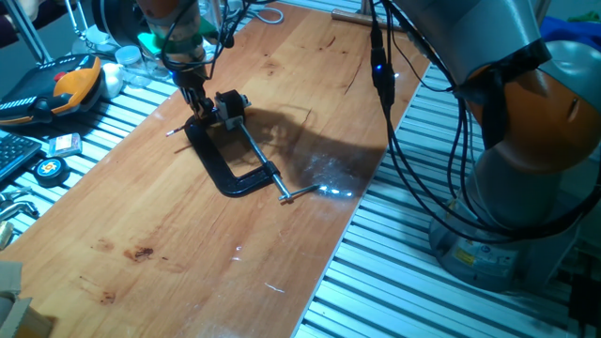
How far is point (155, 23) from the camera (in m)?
0.792
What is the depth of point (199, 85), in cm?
92.3
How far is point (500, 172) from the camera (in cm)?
67.0
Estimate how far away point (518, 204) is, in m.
0.653
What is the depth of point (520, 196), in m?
0.653
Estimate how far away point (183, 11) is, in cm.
78.1
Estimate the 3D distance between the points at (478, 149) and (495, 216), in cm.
11.3
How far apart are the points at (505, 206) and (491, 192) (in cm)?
2.9
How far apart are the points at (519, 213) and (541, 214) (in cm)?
3.2
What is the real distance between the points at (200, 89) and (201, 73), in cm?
3.6
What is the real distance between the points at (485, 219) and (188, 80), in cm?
62.9
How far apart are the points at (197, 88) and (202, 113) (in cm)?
5.9
